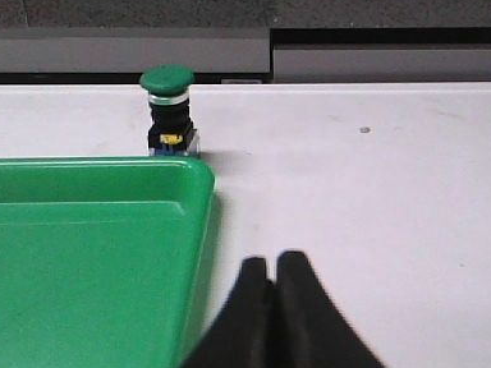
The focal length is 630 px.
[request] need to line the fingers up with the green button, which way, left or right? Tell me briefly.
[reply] For the green button, it's left.
